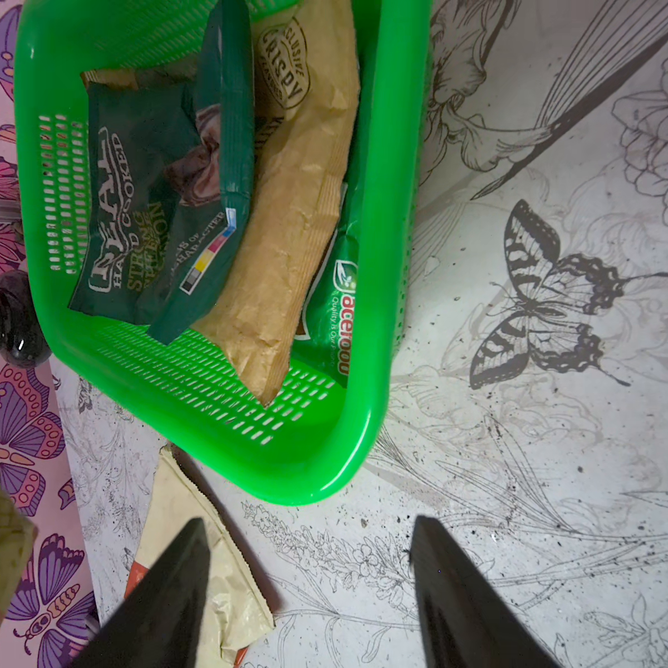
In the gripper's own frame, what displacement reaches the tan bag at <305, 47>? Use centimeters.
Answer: Left 0.6 cm; up 12.2 cm; forward 16.8 cm.
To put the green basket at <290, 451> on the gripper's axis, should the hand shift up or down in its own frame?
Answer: Down.
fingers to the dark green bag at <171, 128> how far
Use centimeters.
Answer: 26.5 cm.
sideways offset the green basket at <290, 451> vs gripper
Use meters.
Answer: Left 0.012 m.
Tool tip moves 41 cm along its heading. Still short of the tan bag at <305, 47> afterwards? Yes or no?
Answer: No.
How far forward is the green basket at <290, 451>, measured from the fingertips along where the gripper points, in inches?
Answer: 2.9 in.
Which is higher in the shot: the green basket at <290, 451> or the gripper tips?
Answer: The green basket at <290, 451>.
